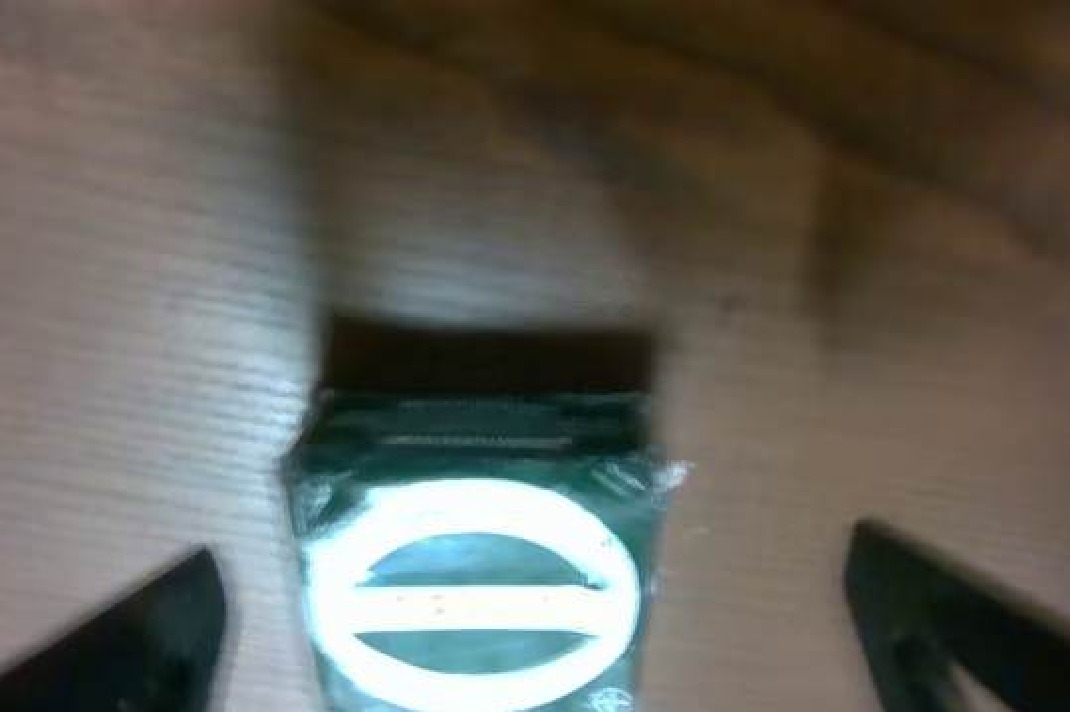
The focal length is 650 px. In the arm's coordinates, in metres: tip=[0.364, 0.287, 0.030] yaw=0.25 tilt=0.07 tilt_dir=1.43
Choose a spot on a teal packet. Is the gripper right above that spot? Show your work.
Teal packet: at (477, 504)
Going straight down, the gripper lands at: (516, 552)
Gap right in the picture ≈ -0.006 m
Gap up in the picture ≈ 0.009 m
Picture right, in the arm's axes = (cos(yaw), sin(yaw)) = (cos(0.25), sin(0.25)) = (0.969, 0.247)
Picture up, in the arm's axes = (-sin(yaw), cos(yaw)) = (-0.247, 0.969)
Move = gap right × picture right + gap up × picture up = -0.006 × (0.969, 0.247) + 0.009 × (-0.247, 0.969) = (-0.008, 0.007) m
New position = tip + move = (0.364, 0.287) + (-0.008, 0.007) = (0.356, 0.294) m
Length of the move = √((-0.008)² + 0.007²) = 0.011 m
Lined up (within 0.02 m)? 0.011 < 0.02, so yes
